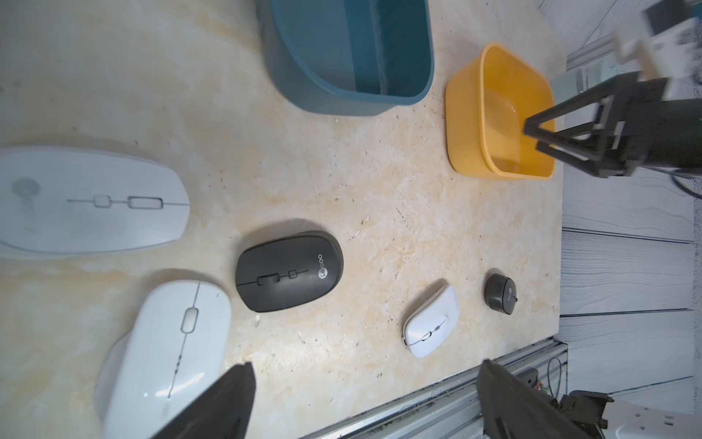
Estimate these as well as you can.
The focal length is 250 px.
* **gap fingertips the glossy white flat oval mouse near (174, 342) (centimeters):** 13.9
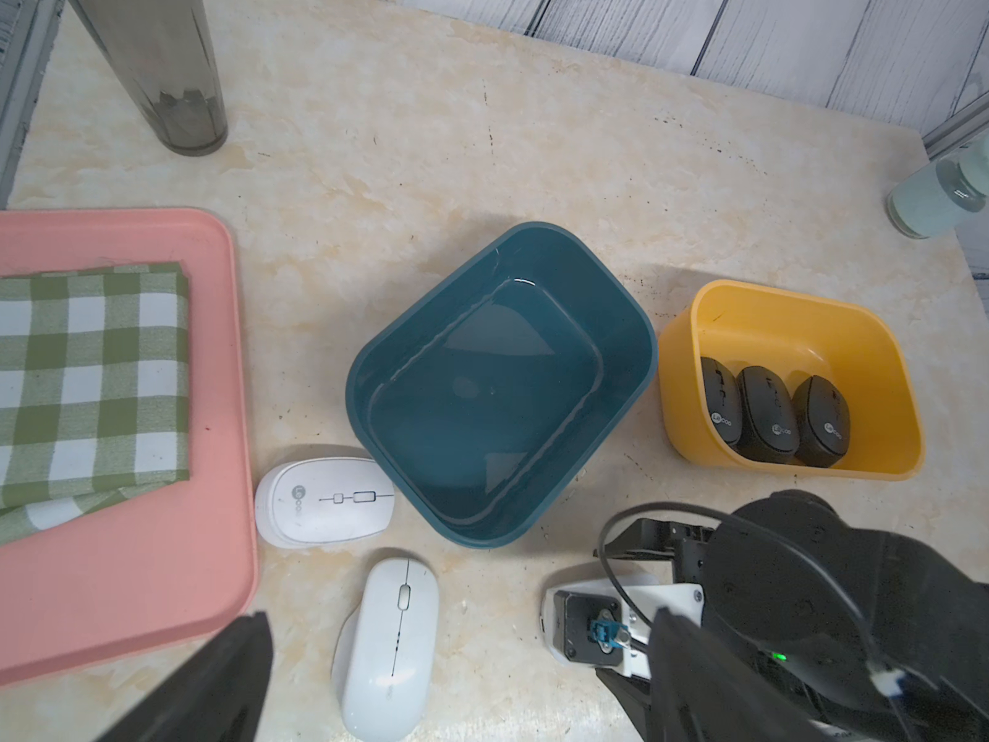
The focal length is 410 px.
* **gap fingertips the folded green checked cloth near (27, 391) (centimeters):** 33.0
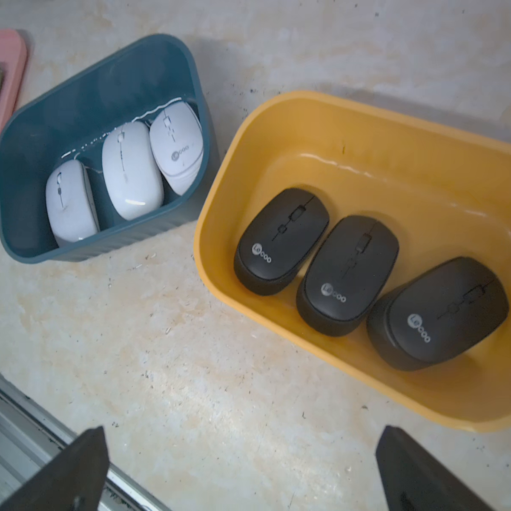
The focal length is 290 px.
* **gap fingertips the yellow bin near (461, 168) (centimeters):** 22.1
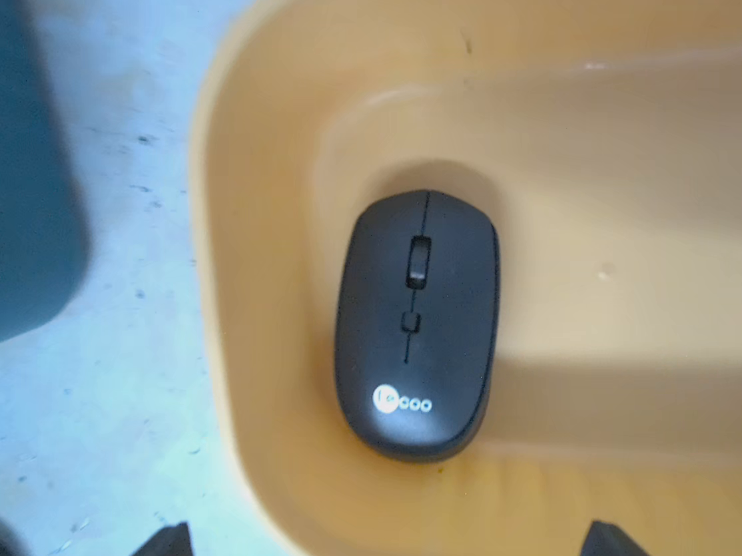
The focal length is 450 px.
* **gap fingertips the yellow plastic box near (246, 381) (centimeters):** 6.5
